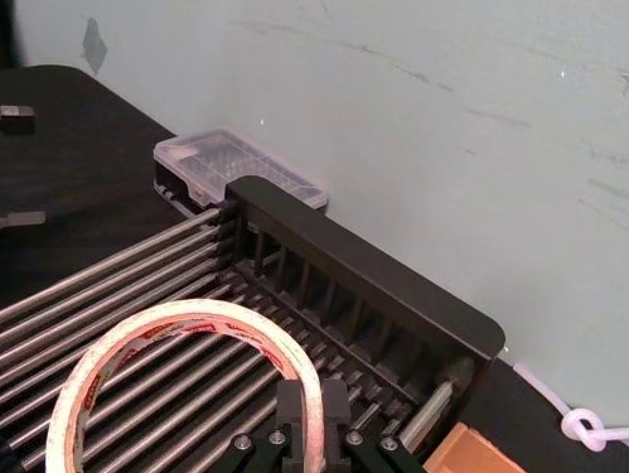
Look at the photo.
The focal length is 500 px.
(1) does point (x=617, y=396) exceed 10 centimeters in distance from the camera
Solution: Yes
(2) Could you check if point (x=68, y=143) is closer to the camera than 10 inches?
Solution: No
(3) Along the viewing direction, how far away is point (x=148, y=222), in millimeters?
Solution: Approx. 458 millimeters
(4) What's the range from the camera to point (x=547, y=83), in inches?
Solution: Approx. 11.6 inches
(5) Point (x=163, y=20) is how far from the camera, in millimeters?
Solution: Approx. 546 millimeters
